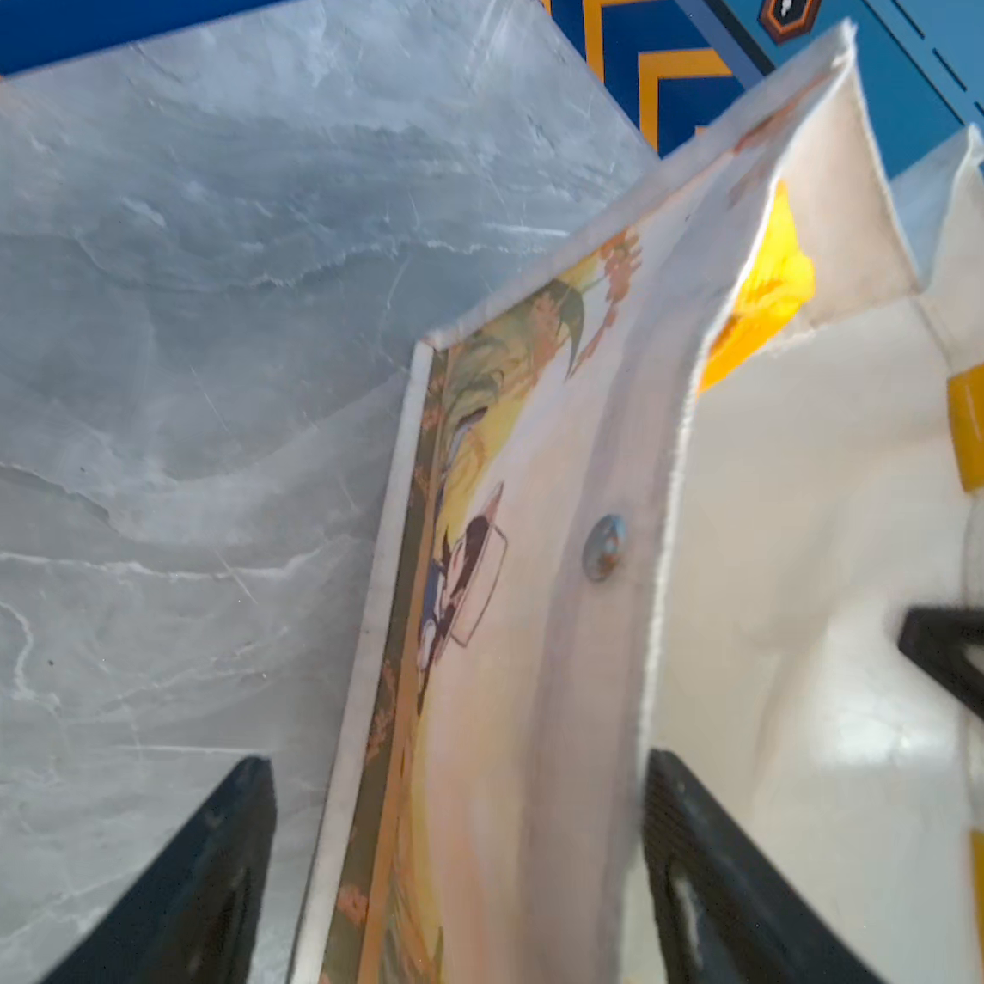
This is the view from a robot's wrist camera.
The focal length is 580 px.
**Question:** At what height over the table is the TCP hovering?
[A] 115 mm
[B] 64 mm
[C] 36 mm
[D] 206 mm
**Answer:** [D] 206 mm

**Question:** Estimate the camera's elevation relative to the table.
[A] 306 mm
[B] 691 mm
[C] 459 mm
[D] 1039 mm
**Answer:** [A] 306 mm

